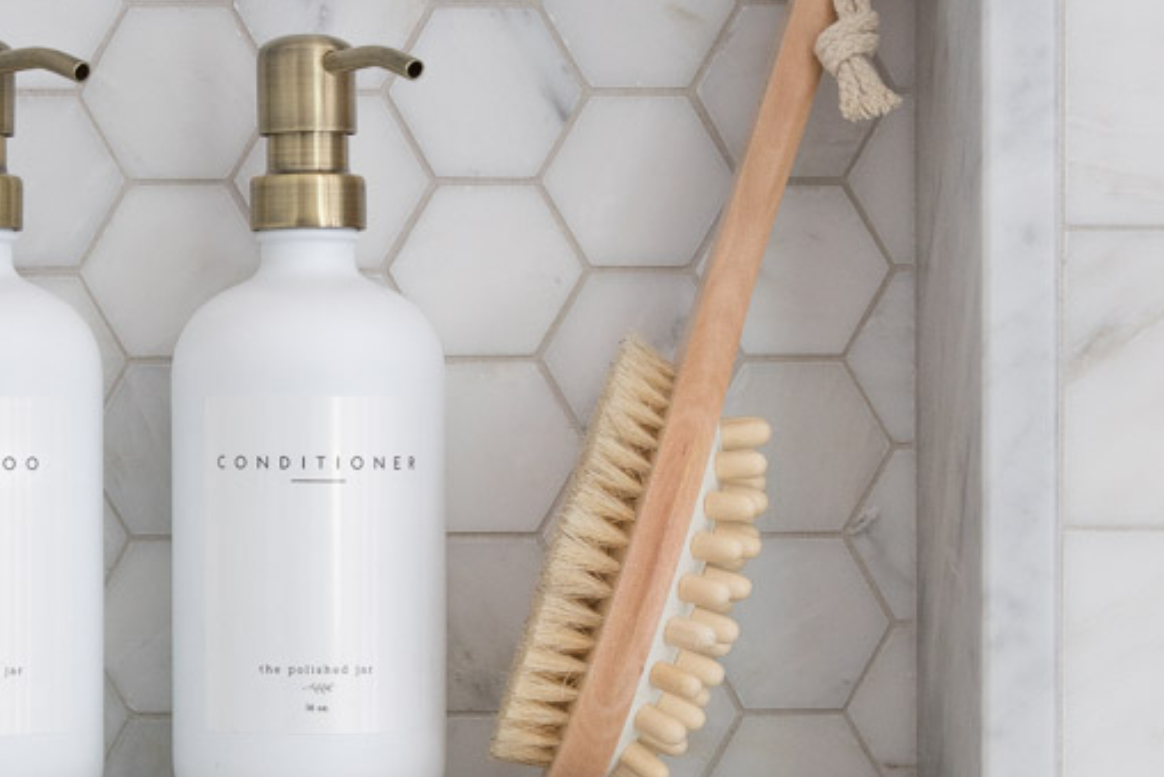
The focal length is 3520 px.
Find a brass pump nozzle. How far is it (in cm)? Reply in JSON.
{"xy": [315, 131], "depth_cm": 95.9}
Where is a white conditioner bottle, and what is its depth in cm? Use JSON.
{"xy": [308, 496], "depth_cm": 94.6}
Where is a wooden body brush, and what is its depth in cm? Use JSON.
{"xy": [670, 418], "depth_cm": 95.9}
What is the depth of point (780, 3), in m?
1.029
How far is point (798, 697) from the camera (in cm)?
103.5
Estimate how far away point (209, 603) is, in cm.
95.5
